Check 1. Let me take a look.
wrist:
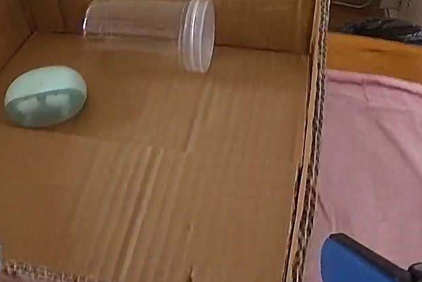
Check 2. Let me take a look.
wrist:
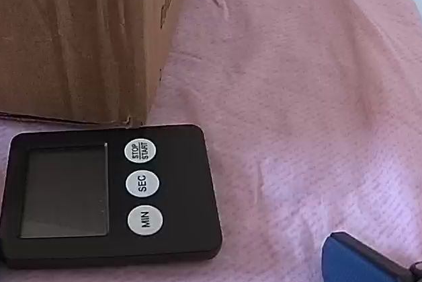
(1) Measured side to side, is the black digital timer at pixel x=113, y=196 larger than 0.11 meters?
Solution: no
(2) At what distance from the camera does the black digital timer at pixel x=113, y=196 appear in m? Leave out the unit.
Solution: 0.157
